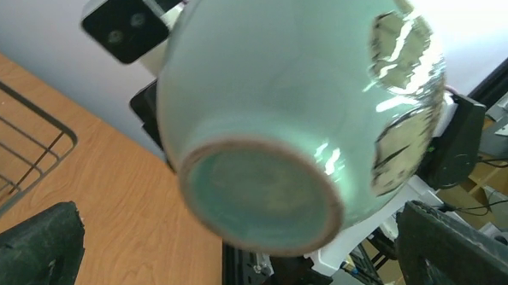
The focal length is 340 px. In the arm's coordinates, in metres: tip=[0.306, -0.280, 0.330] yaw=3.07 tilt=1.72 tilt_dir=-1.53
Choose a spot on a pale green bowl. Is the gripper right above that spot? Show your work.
Pale green bowl: pixel (286, 91)
Where the gripper would land: (237, 223)
Error right in the picture ~ -0.010 m (measured parallel to the ground, though from here the point appears right of the landing spot)
Error up in the picture ~ 0.013 m
Picture right, in the arm's axes = (cos(yaw), sin(yaw)) = (cos(3.07), sin(3.07)) = (-0.997, 0.072)
Picture up, in the arm's axes = (-sin(yaw), cos(yaw)) = (-0.072, -0.997)
Move = error right * picture right + error up * picture up = -0.010 * (-0.997, 0.072) + 0.013 * (-0.072, -0.997) = (0.009, -0.014) m
Goal = tip + move = (0.306, -0.280) + (0.009, -0.014) = (0.315, -0.294) m
Length of the move = sqrt(0.009**2 + (-0.014)**2) = 0.017 m
Lined up (within 0.02 m)? 0.017 < 0.02, so yes
